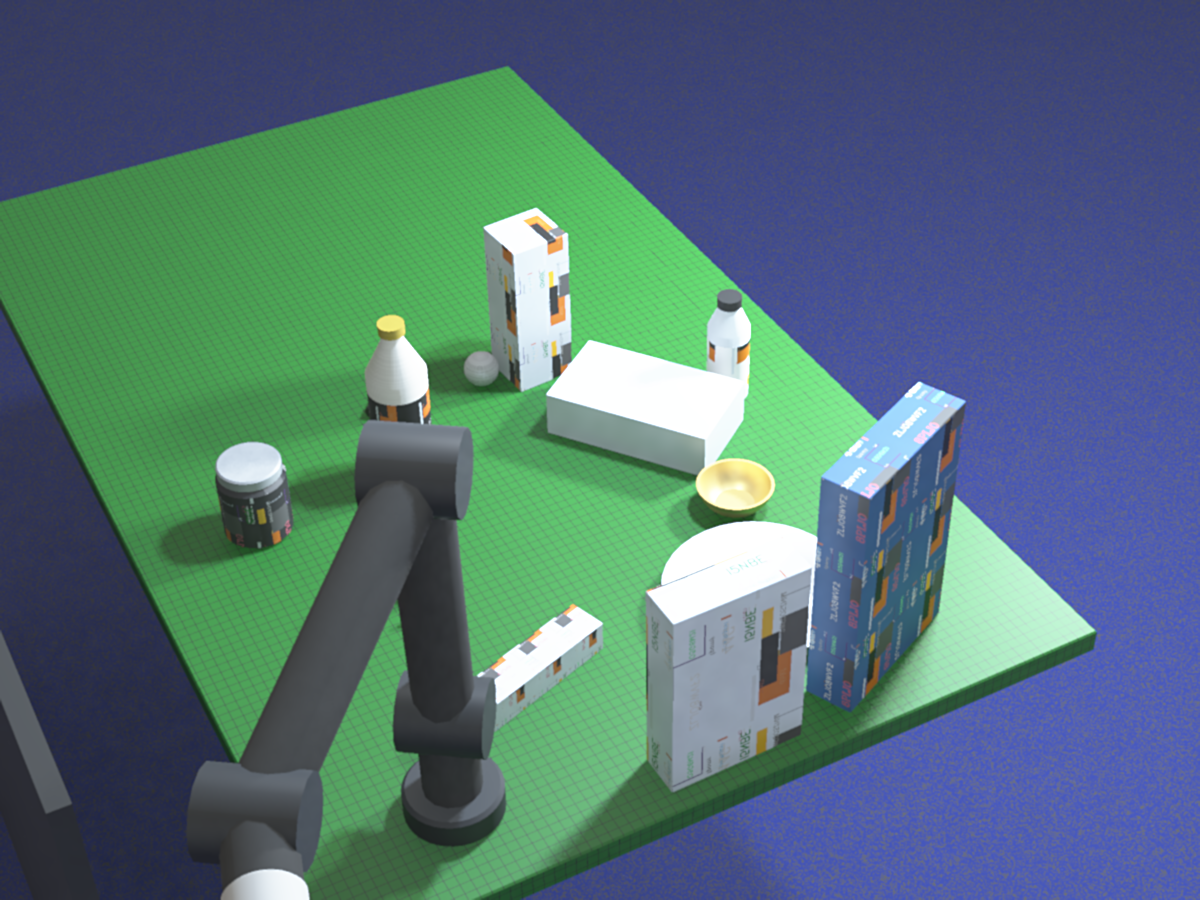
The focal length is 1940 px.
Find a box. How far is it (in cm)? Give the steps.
Location: (528, 298)
Edges: (524, 213), (535, 385)
Size in the image = sqrt((535 - 524)^2 + (385 - 213)^2) = 172 px
Physical size: about 21.8 cm
Depth = focal length * physical size / size in the image = 1940 * 21.8 / 172 = 245.9 cm
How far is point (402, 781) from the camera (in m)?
1.874
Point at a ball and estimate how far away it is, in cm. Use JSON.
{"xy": [481, 368], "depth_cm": 237.9}
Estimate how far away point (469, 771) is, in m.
1.821
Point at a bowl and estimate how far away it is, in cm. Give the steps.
Location: (735, 487)
Edges: (697, 488), (773, 488)
Size in the image = 773 - 697 = 76 px
Physical size: about 8.7 cm
Depth = focal length * physical size / size in the image = 1940 * 8.7 / 76 = 222.1 cm
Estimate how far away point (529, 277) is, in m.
2.301
